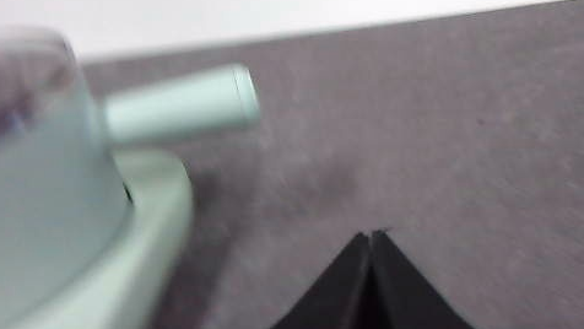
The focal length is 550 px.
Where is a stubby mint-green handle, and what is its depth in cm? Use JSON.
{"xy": [212, 100], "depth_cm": 29.0}
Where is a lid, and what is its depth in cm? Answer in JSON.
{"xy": [41, 63], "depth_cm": 30.2}
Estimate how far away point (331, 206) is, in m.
0.387
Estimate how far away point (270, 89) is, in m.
0.587
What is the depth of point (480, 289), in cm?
30.2
